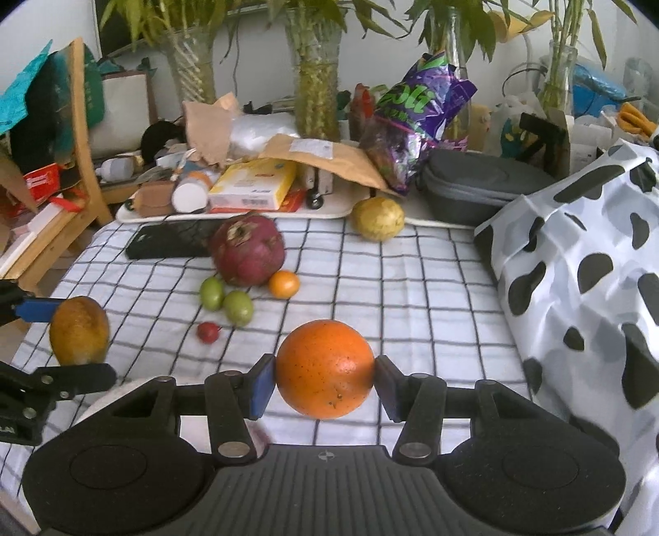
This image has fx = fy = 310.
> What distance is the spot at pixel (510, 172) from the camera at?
34.1 cm.
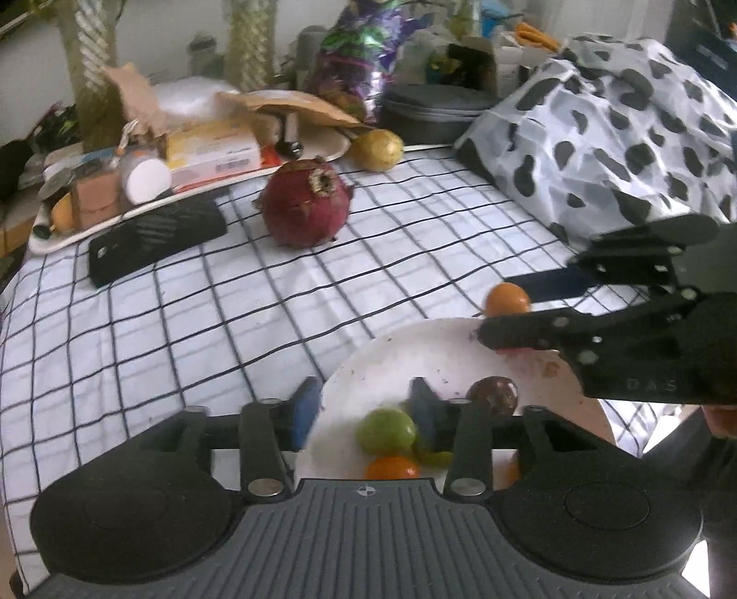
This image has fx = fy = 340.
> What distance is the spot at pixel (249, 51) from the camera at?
36.6 cm.
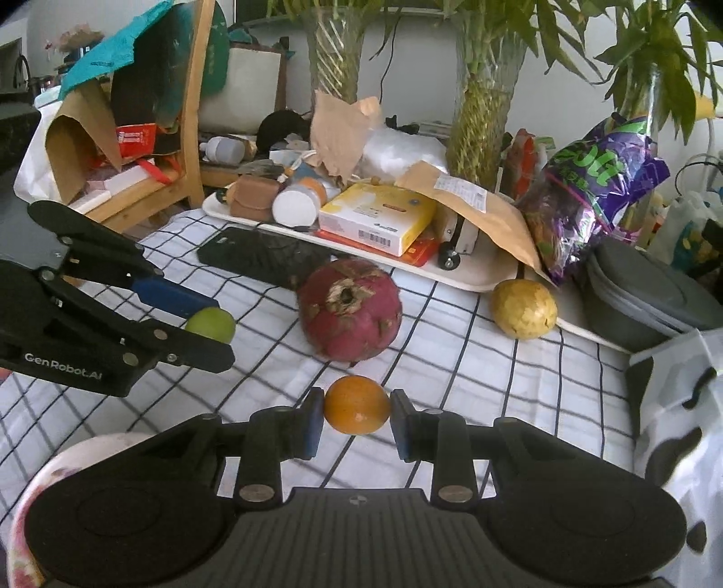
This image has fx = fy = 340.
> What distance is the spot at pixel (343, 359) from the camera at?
24.1 cm.
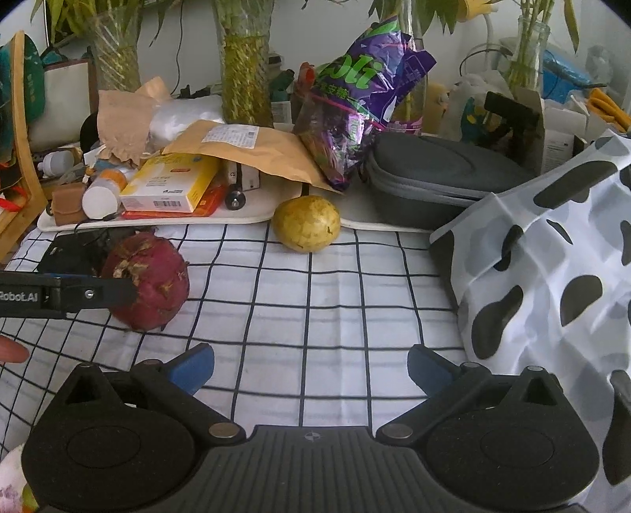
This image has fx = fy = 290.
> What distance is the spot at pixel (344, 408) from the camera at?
18.7 cm.
